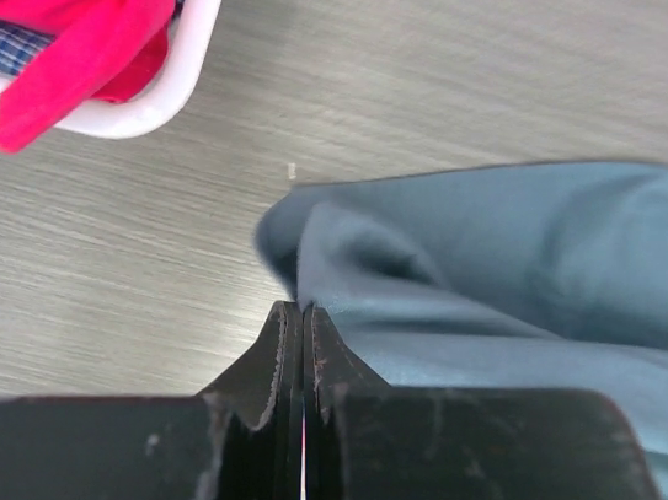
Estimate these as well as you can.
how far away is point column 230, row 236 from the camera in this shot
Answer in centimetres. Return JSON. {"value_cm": 31.5}
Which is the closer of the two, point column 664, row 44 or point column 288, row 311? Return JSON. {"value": "point column 288, row 311"}
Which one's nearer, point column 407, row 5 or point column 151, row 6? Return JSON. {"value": "point column 151, row 6"}
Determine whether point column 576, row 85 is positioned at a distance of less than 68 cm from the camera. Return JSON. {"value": true}
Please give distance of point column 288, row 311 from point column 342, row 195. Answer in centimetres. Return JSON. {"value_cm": 19.7}
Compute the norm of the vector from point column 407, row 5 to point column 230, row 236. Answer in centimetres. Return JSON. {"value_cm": 18.7}
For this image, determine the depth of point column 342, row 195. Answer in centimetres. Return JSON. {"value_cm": 32.1}
